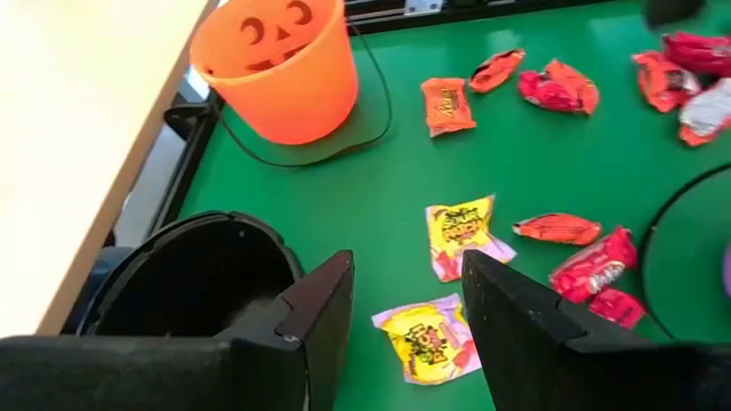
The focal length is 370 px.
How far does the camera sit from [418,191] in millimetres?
401

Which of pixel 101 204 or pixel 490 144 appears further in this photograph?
pixel 101 204

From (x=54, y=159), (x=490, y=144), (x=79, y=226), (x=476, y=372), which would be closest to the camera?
(x=476, y=372)

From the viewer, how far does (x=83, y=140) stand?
0.568 meters

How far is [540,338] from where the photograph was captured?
65mm

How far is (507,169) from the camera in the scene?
388 millimetres

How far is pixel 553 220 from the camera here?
1.063 feet

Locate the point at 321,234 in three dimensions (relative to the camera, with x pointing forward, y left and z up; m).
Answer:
(0.405, 0.052, -0.027)

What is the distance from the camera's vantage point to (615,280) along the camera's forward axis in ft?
1.012

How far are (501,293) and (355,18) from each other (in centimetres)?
57.7

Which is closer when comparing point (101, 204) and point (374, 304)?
point (374, 304)

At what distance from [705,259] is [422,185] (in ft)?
0.824

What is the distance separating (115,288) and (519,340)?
307mm

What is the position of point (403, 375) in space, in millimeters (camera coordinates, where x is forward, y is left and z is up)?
(315, -30, -142)

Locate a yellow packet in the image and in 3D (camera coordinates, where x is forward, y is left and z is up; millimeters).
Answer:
[423, 336], at (309, -46, -106)

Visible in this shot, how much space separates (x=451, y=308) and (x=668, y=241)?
0.196 meters

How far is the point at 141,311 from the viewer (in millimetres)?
296

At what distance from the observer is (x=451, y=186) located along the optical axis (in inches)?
15.52
